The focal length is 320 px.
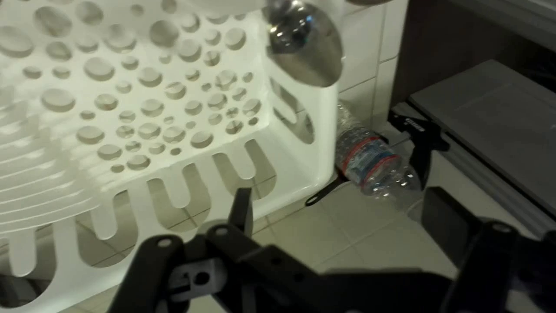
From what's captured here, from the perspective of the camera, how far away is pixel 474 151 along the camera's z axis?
205.4cm

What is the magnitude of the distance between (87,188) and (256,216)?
0.177m

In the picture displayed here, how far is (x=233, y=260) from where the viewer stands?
3.86 inches

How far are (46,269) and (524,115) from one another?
2.588 metres

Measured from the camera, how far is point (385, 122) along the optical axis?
0.562 m

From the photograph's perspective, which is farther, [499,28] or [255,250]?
[499,28]

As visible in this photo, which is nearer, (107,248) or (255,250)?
(255,250)

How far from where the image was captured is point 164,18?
272 millimetres

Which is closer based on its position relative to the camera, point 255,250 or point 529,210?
point 255,250

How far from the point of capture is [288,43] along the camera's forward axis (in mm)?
184

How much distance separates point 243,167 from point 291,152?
0.060 m

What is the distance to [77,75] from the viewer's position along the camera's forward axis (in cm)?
27.0

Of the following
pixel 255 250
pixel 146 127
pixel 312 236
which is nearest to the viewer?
pixel 255 250

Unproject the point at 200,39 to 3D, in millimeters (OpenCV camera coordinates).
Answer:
(-76, -112, 300)

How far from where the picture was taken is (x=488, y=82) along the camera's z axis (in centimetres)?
230.8

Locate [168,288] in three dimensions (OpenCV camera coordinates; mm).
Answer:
(-33, 38, 94)

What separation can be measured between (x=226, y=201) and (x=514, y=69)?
3091 mm

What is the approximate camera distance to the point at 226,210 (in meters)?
0.347

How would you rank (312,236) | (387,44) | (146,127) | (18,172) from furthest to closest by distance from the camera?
(312,236)
(387,44)
(146,127)
(18,172)

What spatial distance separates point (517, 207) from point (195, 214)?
2.062m

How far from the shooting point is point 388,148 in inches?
15.11

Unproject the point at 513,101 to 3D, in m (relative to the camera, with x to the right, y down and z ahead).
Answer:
(1.595, -0.394, 2.180)

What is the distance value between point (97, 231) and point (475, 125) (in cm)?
235.3
